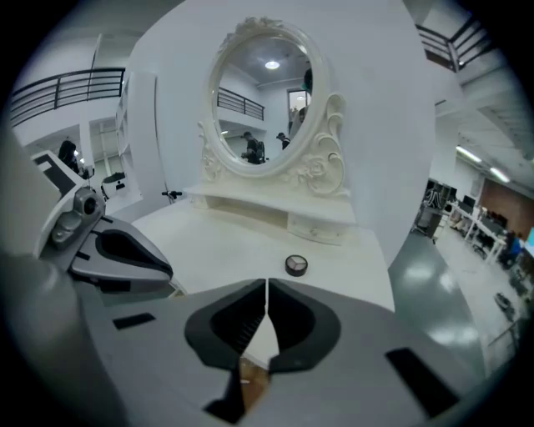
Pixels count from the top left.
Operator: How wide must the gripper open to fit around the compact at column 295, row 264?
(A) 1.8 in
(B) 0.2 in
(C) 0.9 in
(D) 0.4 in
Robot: (A)
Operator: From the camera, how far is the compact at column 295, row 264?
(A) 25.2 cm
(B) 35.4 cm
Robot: (A)
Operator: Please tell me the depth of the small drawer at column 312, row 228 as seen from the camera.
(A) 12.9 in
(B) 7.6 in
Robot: (A)
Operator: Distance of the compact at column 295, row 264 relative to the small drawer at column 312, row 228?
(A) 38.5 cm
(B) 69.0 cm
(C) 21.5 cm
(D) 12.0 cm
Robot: (D)
